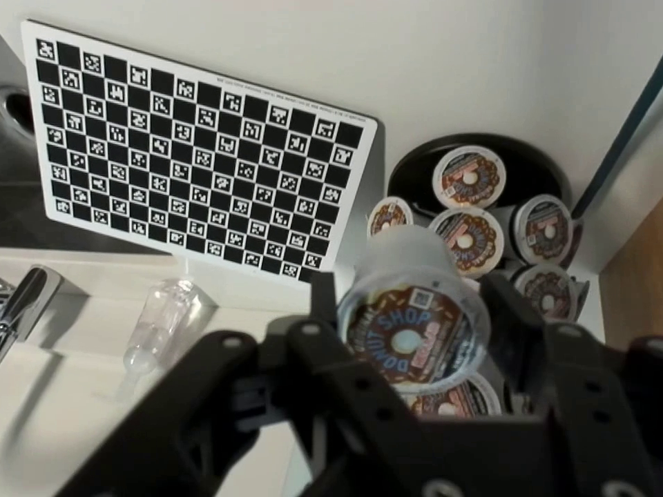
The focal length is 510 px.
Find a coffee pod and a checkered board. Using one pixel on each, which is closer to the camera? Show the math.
Coffee pod: at (468, 178), depth ≈ 35.8 cm
Checkered board: at (202, 166), depth ≈ 45.8 cm
Compare the depths: 35.8 < 45.8
Closer: coffee pod
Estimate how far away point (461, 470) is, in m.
0.078
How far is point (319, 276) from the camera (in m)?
0.158
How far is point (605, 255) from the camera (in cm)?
47.9
